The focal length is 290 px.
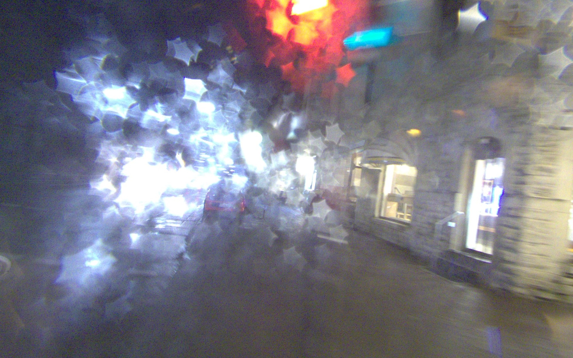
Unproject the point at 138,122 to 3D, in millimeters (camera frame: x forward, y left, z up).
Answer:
(45829, 23295, 9631)

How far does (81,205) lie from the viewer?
32.6ft

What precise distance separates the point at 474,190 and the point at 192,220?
8.46 meters

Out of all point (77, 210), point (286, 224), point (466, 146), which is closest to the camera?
point (466, 146)

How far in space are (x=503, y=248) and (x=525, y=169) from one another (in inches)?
55.3

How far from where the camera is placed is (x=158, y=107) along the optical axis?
48226 mm

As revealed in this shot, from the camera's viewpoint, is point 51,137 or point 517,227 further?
point 51,137

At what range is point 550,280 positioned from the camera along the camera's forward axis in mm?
4853

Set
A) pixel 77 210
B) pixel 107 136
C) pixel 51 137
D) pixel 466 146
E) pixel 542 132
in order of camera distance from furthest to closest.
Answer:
pixel 107 136 → pixel 51 137 → pixel 77 210 → pixel 466 146 → pixel 542 132

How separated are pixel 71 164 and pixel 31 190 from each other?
32041 millimetres

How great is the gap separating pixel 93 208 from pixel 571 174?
39.4 feet

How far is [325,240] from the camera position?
8.23 metres

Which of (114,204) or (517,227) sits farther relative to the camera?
(114,204)

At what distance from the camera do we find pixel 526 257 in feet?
16.2

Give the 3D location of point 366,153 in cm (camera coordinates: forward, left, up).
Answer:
(186, -49, 20)

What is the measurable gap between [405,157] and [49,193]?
1325 centimetres

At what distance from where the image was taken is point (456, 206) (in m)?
6.65

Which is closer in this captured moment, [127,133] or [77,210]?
[77,210]

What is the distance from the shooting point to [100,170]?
37258 mm

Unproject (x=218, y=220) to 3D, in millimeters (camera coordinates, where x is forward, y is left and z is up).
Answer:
(11432, 2683, -1227)

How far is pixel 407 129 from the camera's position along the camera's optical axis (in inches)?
368

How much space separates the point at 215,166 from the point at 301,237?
80.8ft

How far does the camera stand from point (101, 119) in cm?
3484
